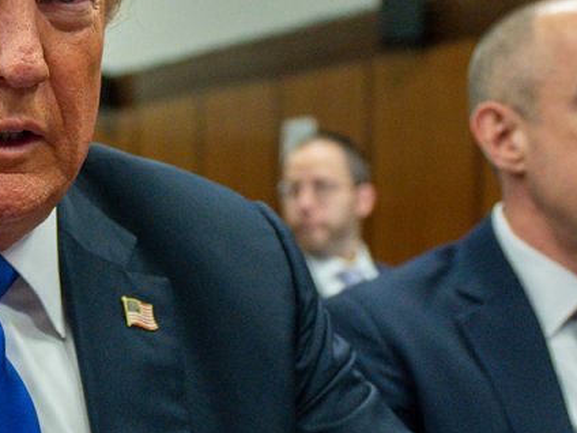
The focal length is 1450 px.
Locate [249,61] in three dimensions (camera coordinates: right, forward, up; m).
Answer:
(-0.28, 10.36, 1.09)

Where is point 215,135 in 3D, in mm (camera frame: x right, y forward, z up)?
(-547, 10927, 607)

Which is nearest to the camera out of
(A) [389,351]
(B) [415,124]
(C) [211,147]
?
(A) [389,351]

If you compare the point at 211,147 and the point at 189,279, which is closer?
the point at 189,279

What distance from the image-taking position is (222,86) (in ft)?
35.2

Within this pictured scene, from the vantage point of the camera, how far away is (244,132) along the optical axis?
10553mm

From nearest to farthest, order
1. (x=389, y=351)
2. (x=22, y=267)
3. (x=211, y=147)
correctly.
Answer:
(x=22, y=267) → (x=389, y=351) → (x=211, y=147)

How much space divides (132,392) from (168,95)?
33.6 feet

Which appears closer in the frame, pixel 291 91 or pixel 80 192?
pixel 80 192

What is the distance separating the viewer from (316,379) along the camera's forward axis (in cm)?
155

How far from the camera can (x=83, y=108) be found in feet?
4.39

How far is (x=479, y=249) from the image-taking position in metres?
2.25

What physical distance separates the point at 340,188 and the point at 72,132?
4.59 m

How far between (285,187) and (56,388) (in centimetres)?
465

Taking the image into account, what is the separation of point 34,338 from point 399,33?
750 centimetres

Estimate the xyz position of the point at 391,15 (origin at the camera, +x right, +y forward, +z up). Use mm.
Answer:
(600, 8774, 1189)

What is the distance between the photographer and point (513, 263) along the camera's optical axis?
2.28 m

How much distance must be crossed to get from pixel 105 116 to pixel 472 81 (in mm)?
9891

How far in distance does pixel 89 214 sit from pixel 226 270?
16 cm

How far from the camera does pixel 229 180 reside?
10709mm

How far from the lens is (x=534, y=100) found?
2.44 metres

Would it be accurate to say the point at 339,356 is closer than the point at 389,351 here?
Yes

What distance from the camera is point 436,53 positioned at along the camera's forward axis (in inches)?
344
